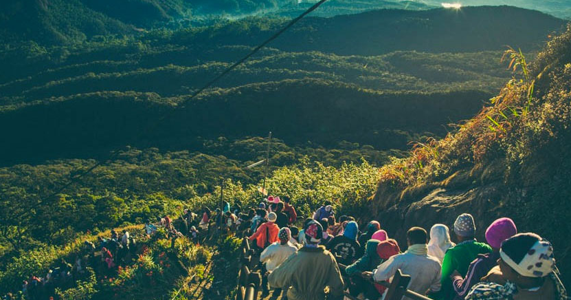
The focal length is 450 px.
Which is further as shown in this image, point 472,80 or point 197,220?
point 472,80

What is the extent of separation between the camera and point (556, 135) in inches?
271

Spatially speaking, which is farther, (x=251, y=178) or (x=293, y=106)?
(x=293, y=106)

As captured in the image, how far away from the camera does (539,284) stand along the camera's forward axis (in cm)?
315

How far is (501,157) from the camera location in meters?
8.38

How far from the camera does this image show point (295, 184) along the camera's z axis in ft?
67.5

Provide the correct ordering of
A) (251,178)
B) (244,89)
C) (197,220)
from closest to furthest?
(197,220) < (251,178) < (244,89)

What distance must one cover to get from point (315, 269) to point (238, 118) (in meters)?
55.5

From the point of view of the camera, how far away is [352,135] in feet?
170

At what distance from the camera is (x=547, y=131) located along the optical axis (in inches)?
276

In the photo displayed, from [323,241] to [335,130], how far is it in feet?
157

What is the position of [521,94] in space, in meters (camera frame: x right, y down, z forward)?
(5.21, -1.22, 9.87)

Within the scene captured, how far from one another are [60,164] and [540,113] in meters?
49.5

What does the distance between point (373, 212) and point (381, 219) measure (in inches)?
45.3

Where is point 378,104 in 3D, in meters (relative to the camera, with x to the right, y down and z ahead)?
(11.82, -5.69, 56.68)

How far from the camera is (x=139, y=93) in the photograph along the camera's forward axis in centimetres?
7157

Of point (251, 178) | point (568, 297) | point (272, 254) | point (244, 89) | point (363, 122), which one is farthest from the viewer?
point (244, 89)

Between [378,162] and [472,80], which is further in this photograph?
[472,80]

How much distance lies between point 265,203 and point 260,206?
120 centimetres

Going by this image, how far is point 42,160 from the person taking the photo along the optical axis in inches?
2066

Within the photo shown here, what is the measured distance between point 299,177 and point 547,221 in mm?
16910

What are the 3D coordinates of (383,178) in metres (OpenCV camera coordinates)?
(2.58, 0.75, 11.74)

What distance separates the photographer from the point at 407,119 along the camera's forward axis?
53365 millimetres
